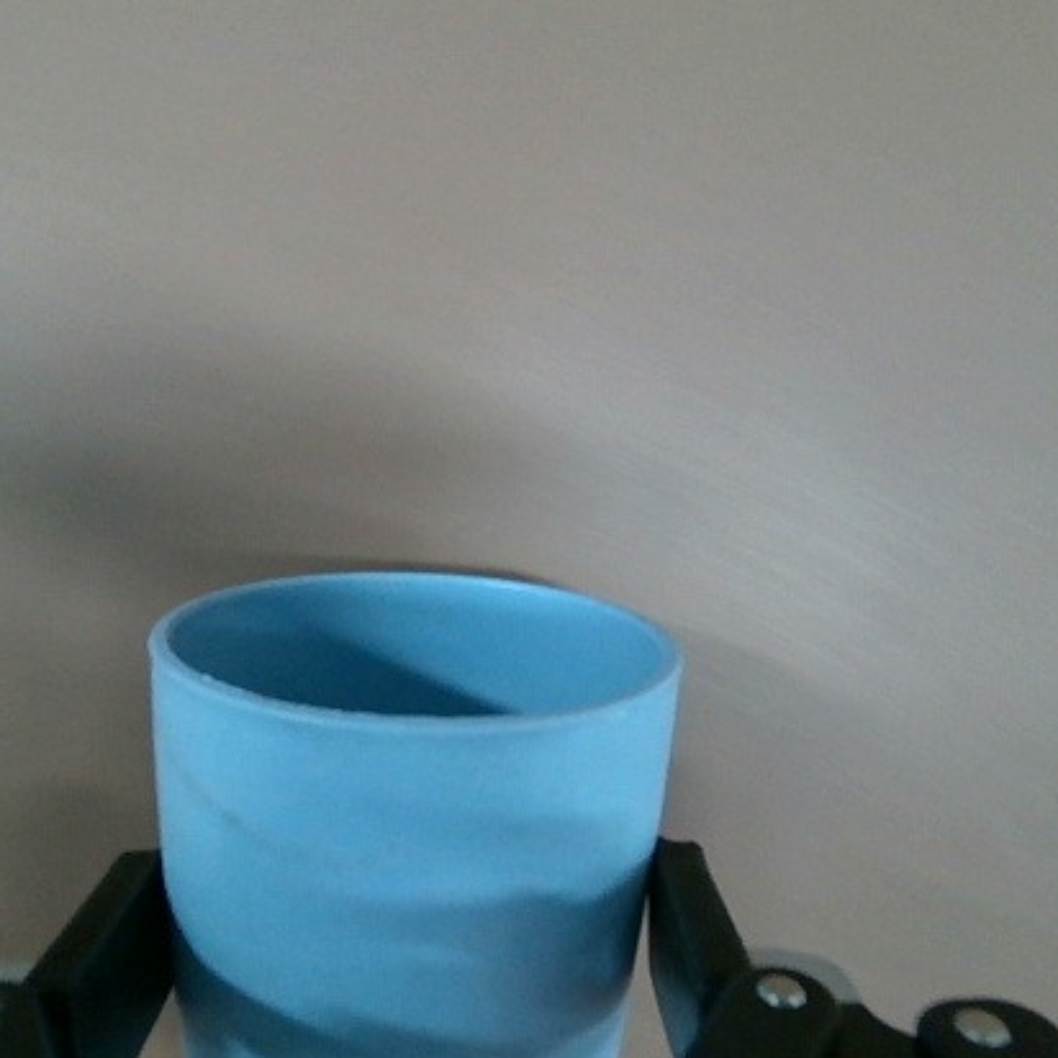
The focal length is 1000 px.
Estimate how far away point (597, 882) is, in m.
0.127
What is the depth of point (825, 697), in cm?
18.6
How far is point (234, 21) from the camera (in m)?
0.181
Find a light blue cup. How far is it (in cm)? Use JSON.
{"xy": [414, 761], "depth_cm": 11.3}
